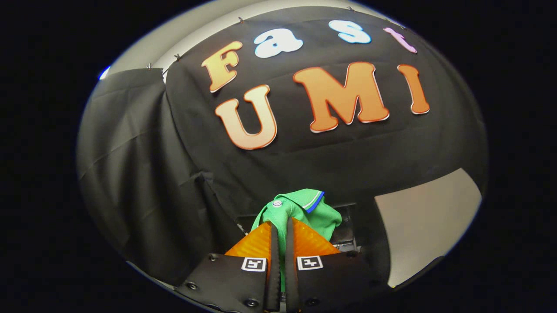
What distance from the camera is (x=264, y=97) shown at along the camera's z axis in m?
0.59

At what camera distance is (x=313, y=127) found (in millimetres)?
599

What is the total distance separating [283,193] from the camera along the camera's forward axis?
776 mm

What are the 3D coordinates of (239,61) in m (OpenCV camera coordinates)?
(-0.225, -0.581, 0.535)

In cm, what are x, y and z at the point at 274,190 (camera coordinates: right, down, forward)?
(-4.4, 21.2, 78.3)

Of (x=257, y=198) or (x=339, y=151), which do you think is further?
(x=257, y=198)

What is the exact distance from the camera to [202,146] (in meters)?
0.76

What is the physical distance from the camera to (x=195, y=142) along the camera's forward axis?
74.5 centimetres

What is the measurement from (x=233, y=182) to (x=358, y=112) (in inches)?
32.45

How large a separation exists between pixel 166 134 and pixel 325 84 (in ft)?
3.13

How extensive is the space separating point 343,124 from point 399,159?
15.15 inches

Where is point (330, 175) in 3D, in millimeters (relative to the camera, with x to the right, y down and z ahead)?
(239, 100, 666)

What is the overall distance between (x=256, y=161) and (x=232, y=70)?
0.60m

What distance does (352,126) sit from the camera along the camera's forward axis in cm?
55.4

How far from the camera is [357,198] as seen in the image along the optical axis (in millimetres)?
667

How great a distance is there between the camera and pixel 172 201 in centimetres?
60.5

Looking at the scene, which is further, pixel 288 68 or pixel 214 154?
pixel 214 154

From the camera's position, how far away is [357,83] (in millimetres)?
466

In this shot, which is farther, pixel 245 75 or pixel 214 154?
pixel 214 154

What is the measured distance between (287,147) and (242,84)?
1.425 ft

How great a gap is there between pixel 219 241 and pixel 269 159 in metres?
0.78
